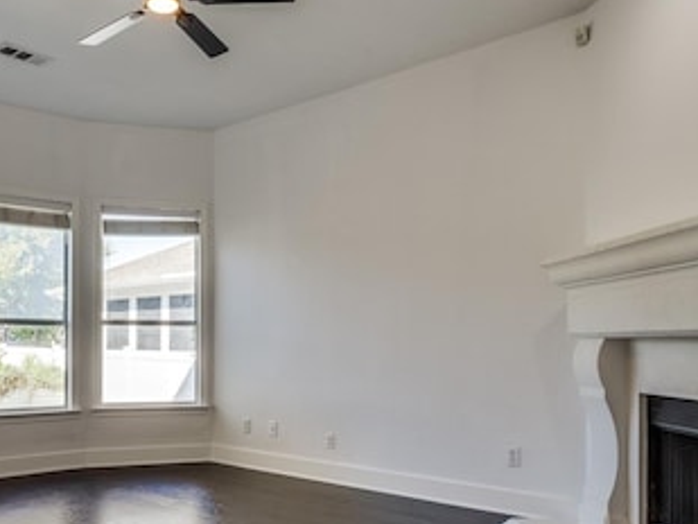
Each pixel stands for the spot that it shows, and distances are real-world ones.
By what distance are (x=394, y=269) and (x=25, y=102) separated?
11.0ft

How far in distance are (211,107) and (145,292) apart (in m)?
1.78

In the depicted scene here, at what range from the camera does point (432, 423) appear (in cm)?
458

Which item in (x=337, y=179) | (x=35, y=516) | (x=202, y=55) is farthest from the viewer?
(x=337, y=179)

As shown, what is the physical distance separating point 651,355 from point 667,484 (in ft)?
2.21

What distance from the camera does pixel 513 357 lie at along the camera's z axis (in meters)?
4.29

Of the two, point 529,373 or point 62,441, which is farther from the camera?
point 62,441

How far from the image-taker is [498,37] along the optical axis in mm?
4554

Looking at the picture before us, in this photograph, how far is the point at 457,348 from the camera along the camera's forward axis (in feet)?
14.9

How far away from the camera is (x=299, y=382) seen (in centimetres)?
530

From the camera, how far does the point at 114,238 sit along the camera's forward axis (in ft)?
18.5

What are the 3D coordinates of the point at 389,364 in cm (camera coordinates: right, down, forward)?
(28, 80, 483)

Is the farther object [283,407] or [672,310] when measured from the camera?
[283,407]

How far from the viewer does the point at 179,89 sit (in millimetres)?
4998

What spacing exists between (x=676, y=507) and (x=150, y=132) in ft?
16.3

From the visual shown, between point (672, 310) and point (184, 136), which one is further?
point (184, 136)

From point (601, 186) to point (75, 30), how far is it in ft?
11.0

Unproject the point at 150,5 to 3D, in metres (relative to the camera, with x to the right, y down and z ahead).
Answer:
(-0.96, -1.20, 3.01)

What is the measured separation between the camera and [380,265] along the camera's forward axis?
4.99 m

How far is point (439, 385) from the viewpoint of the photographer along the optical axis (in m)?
4.57

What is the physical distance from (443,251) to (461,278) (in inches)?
9.7

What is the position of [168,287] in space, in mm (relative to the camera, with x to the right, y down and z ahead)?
(-1753, 253, 5821)

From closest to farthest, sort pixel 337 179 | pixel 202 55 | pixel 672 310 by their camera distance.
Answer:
pixel 672 310 < pixel 202 55 < pixel 337 179
